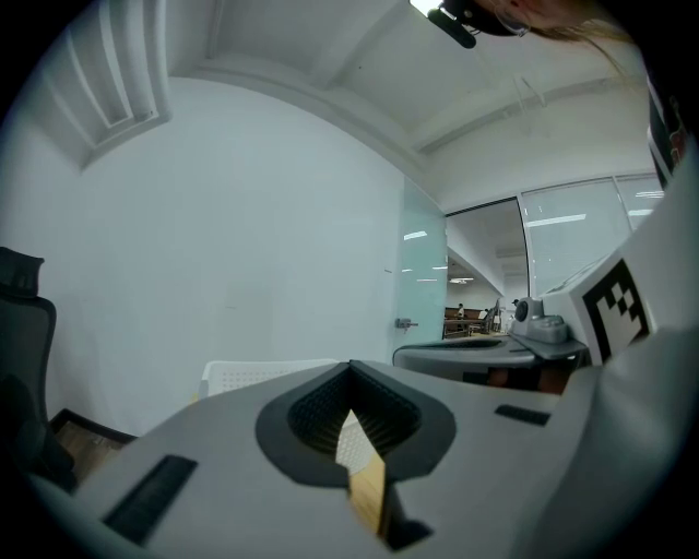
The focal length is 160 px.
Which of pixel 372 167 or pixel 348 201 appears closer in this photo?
pixel 348 201

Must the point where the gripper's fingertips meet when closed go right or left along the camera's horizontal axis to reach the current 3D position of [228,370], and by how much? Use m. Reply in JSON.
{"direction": "left", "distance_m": 0.292}

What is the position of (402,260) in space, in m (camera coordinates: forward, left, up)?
(1.395, -0.460, 0.174)

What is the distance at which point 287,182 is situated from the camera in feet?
2.876

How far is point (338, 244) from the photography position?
107.4 centimetres

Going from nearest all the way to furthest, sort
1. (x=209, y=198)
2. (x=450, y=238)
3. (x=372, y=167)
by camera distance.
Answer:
(x=209, y=198)
(x=372, y=167)
(x=450, y=238)

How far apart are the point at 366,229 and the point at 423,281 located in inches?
31.00

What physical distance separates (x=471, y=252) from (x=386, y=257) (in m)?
3.004

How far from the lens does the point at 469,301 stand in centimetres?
505.7

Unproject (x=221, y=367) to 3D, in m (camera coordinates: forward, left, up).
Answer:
(0.296, 0.296, -0.201)

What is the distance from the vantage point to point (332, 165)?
1051mm

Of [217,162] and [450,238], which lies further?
[450,238]

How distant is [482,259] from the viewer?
3.586 m

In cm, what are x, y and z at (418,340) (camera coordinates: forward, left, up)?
(147.9, -66.9, -58.2)

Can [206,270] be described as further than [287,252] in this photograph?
No

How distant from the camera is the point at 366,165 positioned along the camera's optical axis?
4.050 feet

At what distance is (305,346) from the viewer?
0.931m

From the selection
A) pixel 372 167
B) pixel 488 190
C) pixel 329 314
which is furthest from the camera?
pixel 488 190

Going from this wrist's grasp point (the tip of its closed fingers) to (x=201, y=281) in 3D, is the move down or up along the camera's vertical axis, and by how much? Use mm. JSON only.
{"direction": "up", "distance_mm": 49}

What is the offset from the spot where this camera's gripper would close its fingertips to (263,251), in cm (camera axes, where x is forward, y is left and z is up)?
(70.4, 46.5, 20.6)

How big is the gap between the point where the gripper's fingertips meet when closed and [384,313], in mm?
1252

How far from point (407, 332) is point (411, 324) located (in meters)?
0.145

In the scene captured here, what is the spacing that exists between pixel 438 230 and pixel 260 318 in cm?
194.0

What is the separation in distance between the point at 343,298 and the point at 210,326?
30.97 inches

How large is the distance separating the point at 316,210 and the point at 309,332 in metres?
0.760

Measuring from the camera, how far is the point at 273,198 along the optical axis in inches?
32.85

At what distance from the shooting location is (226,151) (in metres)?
0.660
